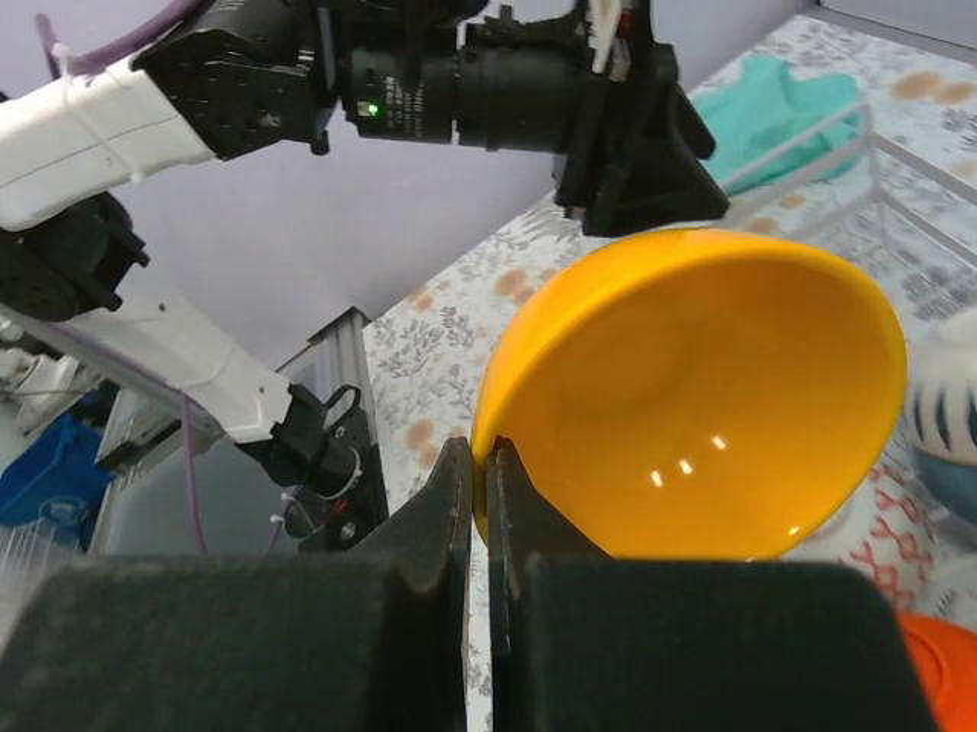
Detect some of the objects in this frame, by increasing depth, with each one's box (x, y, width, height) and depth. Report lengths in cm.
- orange bowl: [899, 613, 78, 119]; 24.7 cm
- blue and white bowl: [901, 308, 76, 218]; 30.1 cm
- red patterned bowl: [785, 464, 149, 144]; 30.2 cm
- white dish rack: [722, 101, 255, 530]; 49.1 cm
- teal cloth: [695, 56, 168, 139]; 59.7 cm
- blue plastic bin: [0, 415, 111, 134]; 204.8 cm
- white dish rack: [0, 518, 78, 130]; 208.6 cm

